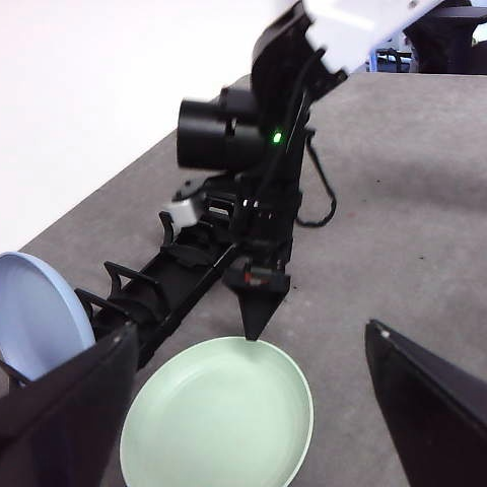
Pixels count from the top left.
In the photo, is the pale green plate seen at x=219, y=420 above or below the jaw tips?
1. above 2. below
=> 2.
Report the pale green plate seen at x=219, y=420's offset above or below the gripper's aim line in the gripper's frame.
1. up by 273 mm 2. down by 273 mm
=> 2.
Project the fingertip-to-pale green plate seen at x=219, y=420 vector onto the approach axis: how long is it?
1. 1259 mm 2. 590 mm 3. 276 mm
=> 3.
